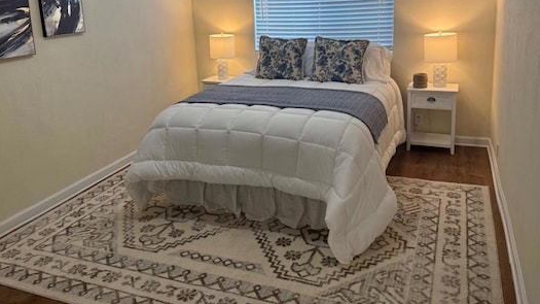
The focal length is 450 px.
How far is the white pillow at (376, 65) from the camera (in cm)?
419.1
